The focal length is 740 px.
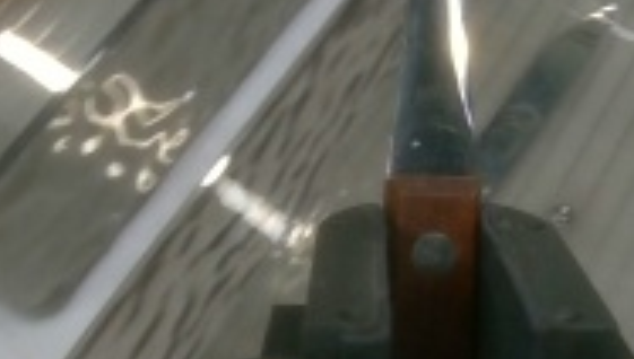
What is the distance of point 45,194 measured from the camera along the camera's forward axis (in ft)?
0.65

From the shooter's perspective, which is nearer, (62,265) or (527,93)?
(62,265)

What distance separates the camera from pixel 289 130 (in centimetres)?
19.7

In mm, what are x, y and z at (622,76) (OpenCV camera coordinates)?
(111, -37, 261)

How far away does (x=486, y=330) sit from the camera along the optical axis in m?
0.09

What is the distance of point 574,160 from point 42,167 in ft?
0.55

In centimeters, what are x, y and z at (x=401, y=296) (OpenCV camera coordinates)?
(1.0, 1.4, 8.8)

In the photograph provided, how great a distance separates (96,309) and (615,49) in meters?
0.20

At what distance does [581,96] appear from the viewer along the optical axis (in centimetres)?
25.9

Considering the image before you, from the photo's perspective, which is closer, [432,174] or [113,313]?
[432,174]

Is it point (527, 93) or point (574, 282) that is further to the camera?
point (527, 93)

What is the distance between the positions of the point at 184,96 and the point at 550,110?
0.414ft

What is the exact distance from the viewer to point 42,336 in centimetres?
23.7

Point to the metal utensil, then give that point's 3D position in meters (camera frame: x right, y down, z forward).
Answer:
(435, 11), at (0.014, -0.020, 0.089)

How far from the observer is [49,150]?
0.19m

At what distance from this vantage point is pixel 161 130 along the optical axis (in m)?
0.23

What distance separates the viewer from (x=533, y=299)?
0.241 feet

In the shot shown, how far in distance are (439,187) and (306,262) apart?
0.522 feet
